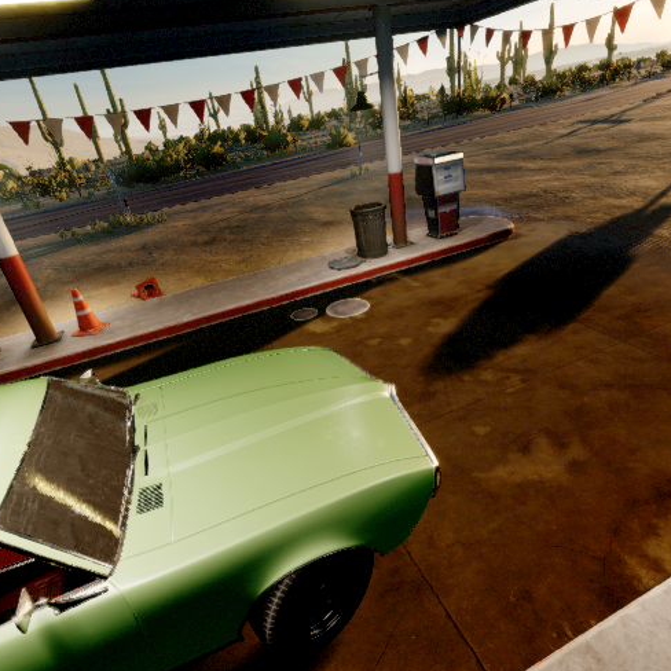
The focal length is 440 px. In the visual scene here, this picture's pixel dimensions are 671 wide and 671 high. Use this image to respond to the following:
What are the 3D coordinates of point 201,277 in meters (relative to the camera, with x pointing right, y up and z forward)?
(-2.79, 1.23, 9.09)

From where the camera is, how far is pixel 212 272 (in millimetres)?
9267

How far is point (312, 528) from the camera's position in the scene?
7.35 ft

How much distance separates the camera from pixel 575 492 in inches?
132

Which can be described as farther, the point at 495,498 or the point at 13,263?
the point at 13,263

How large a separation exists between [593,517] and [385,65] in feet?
23.0

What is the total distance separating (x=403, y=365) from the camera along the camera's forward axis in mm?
5106

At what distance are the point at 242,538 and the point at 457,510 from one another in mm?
1770

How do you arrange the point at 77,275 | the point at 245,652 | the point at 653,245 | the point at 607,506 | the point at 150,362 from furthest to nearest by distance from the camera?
the point at 77,275
the point at 653,245
the point at 150,362
the point at 607,506
the point at 245,652

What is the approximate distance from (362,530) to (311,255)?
7.70m

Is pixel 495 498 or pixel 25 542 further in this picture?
pixel 495 498

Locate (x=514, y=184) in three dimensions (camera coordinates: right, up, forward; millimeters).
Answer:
(5019, 4232, 12261)

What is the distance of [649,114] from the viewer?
18882 millimetres

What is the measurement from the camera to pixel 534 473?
3.48 m

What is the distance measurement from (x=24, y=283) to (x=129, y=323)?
151cm

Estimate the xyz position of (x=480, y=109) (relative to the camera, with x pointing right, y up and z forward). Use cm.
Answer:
(1162, 1819, 3491)

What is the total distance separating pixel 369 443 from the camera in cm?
268

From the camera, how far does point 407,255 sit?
7974mm

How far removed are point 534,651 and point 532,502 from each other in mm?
1030

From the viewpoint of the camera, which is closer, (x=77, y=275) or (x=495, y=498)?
(x=495, y=498)

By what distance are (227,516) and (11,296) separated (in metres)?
10.0

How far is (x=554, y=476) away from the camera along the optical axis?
3.55 meters

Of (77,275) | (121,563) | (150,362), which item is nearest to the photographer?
(121,563)
